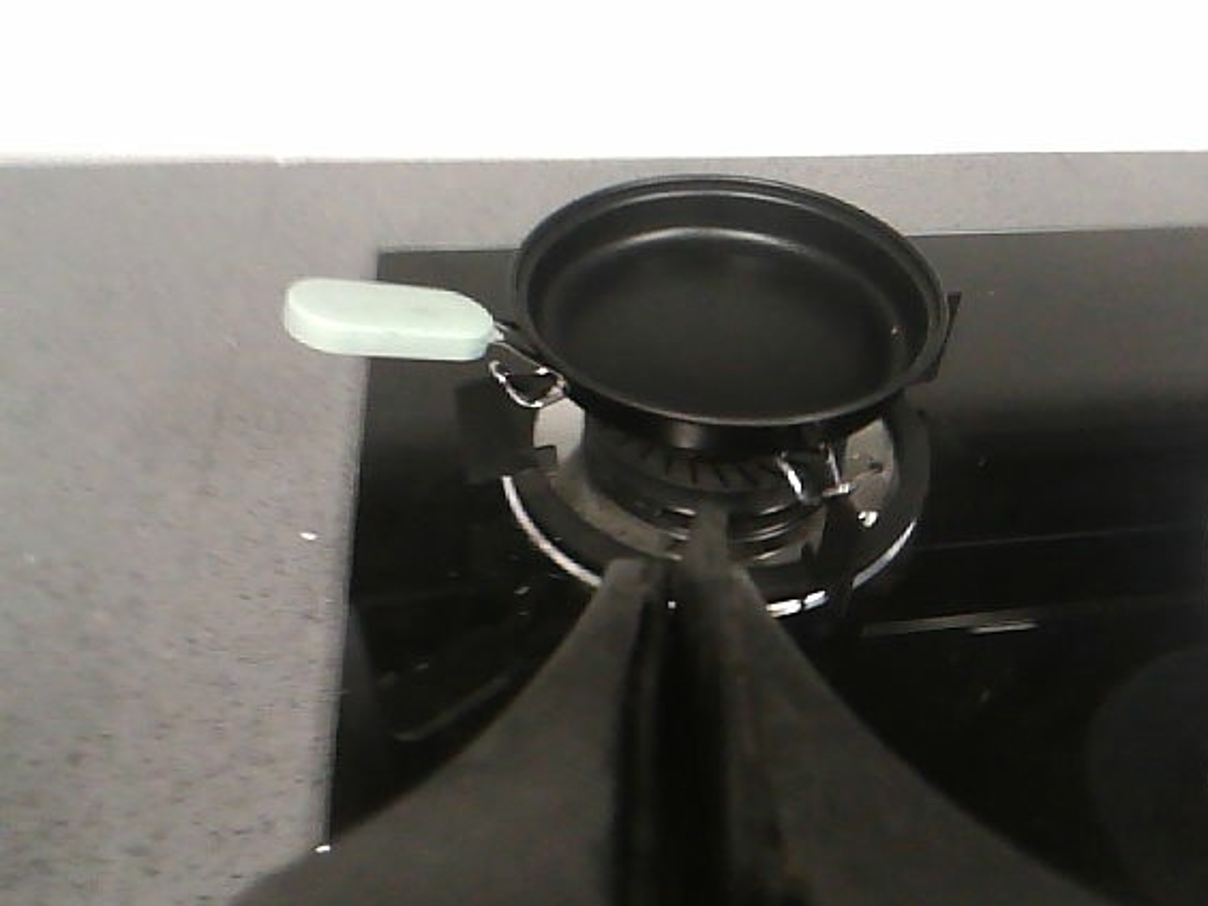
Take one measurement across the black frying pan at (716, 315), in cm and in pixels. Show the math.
Physical size ≈ 15.7 cm
Edge pixels: (516, 280), (939, 350)
Size in the image = sqrt((939 - 516)^2 + (350 - 280)^2) = 429 px
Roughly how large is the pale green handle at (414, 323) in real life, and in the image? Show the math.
Physical size ≈ 6.4 cm
Edge pixels: (286, 312), (497, 330)
Size in the image = sqrt((497 - 286)^2 + (330 - 312)^2) = 212 px
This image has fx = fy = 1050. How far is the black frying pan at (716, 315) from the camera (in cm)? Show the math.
Distance = focal length * physical size / size in the image = 1050 * 15.7 / 429 = 38.4 cm
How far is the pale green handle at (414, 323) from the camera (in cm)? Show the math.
Distance = focal length * physical size / size in the image = 1050 * 6.4 / 212 = 31.7 cm
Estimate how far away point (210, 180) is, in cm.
59.3
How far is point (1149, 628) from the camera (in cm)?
39.5
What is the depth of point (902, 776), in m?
0.077
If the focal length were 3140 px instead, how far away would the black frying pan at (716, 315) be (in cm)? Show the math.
Distance = focal length * physical size / size in the image = 3140 * 15.7 / 429 = 114.9 cm
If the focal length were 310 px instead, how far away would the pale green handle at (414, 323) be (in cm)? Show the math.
Distance = focal length * physical size / size in the image = 310 * 6.4 / 212 = 9.4 cm
